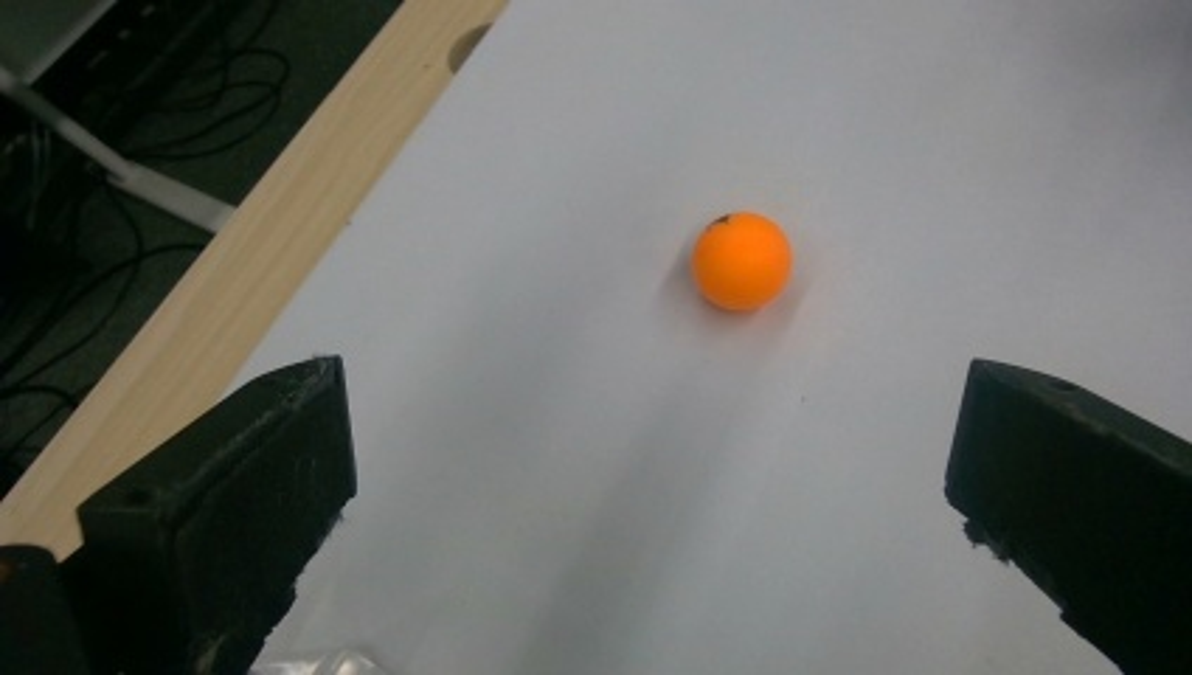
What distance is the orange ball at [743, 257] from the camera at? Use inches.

9.3 inches or so.

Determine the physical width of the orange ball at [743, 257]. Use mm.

roughly 40 millimetres

